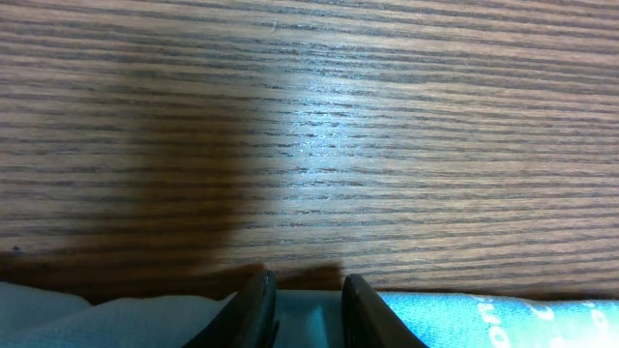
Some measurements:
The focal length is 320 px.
The off-center distance of the cloth at (48, 319) from the gripper centerline is 2.6 inches to the left.
The depth of the cloth at (48, 319) is 3.1 inches.
